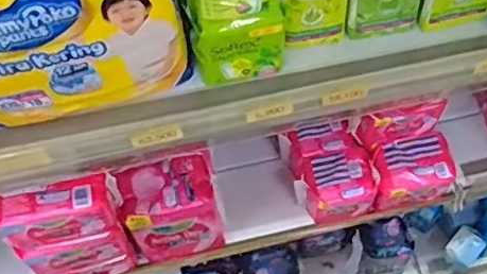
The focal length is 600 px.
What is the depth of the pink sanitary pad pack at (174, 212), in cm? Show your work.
Edge pixels: (161, 158), (183, 257)
Actual size ~ 14.9 cm
Size in the image = sqrt((183 - 161)**2 + (257 - 158)**2) = 101 px
Depth = focal length * actual size / size in the image = 600 * 14.9 / 101 = 88.5 cm
